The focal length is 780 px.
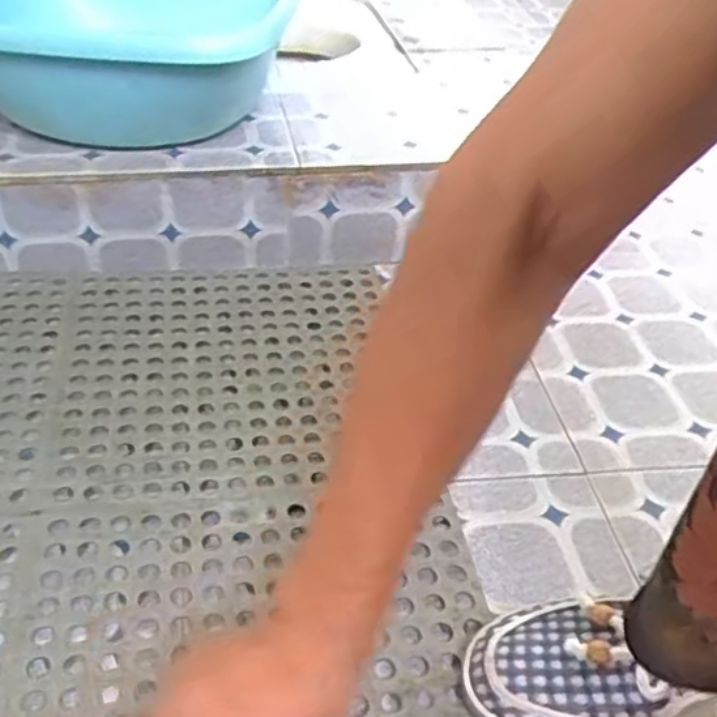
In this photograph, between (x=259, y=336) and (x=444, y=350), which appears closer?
(x=444, y=350)

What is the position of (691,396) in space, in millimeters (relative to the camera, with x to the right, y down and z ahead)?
(282, 32, 676)

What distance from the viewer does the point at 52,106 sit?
716 millimetres

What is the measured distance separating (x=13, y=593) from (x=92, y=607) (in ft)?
0.167

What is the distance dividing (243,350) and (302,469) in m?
0.152

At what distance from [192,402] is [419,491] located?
0.319 m

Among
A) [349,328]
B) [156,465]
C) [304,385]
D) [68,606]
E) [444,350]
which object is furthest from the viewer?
[349,328]

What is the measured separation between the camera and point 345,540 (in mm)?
355

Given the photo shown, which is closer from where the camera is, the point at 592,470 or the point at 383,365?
the point at 383,365

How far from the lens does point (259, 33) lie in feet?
2.162

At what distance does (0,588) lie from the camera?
0.473 m

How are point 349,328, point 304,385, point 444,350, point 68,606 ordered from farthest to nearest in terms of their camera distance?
point 349,328 → point 304,385 → point 68,606 → point 444,350

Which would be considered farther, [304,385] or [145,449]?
[304,385]

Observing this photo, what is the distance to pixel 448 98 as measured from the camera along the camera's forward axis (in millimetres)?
874

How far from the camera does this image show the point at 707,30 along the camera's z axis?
231mm

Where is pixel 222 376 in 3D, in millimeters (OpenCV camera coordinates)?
(-114, 15, 651)

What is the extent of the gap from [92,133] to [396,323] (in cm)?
54.1

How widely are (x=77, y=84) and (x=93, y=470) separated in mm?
349

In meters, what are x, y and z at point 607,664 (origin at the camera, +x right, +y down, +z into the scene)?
(0.133, 0.164, 0.421)

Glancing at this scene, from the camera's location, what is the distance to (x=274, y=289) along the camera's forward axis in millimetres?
753

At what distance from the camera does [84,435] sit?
1.924 ft

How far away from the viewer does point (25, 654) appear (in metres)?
0.440

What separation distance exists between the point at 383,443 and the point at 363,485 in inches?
0.90
